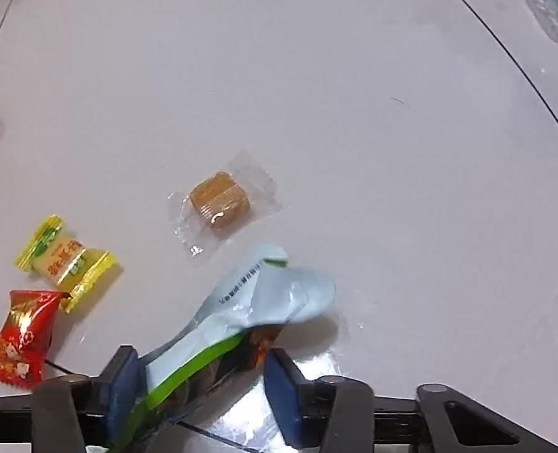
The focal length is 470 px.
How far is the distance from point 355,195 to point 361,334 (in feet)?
0.21

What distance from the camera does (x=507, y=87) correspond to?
0.782ft

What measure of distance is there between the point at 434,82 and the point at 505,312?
0.13 m

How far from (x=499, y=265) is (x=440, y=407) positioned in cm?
12.3

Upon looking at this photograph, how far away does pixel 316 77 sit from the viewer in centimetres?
25.4

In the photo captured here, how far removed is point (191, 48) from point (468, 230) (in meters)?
0.20

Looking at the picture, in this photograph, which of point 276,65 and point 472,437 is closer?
point 472,437

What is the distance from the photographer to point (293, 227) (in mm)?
207

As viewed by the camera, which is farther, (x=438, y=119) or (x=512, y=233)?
(x=438, y=119)

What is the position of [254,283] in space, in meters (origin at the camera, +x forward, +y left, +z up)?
(0.145, 0.007, -0.018)

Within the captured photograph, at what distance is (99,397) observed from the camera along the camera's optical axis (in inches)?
3.52

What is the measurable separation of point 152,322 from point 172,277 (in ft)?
0.07

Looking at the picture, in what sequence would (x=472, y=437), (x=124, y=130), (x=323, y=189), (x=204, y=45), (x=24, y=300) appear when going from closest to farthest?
(x=472, y=437)
(x=24, y=300)
(x=323, y=189)
(x=124, y=130)
(x=204, y=45)

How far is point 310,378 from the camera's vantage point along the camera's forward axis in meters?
0.17

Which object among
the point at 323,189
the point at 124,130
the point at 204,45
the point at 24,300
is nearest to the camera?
the point at 24,300

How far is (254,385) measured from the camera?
6.80 inches

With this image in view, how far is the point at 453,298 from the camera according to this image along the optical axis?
182mm

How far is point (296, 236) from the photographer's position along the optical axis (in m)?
0.20

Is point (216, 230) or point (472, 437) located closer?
point (472, 437)

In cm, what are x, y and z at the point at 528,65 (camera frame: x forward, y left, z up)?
(24.7, -15.8, 9.9)

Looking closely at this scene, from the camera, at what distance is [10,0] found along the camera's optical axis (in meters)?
0.38

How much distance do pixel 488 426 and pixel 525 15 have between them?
0.30 metres

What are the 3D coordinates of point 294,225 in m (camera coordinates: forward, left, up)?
(0.207, -0.007, 0.000)
